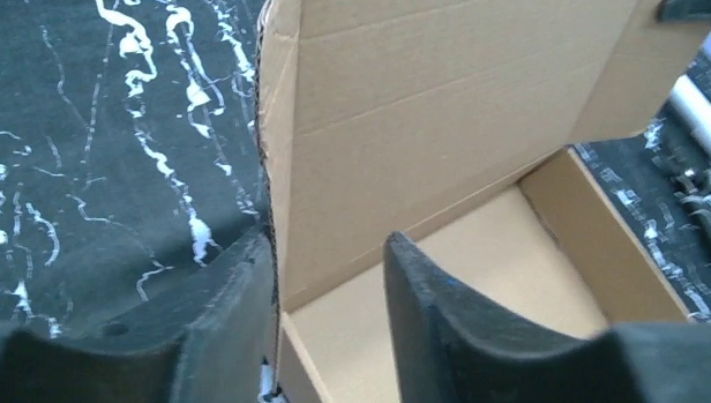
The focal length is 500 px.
depth of point 627,94
=> 13.6 in.
Report the depth value at point 226,301.
=> 3.6 in.
Do you think point 420,38 or point 180,322 is closer to the camera?
=> Point 180,322.
Find out if point 365,0 is farther than 10 in from the camera
=> Nope.
distance point 627,94 and point 180,322
=> 14.0 in.
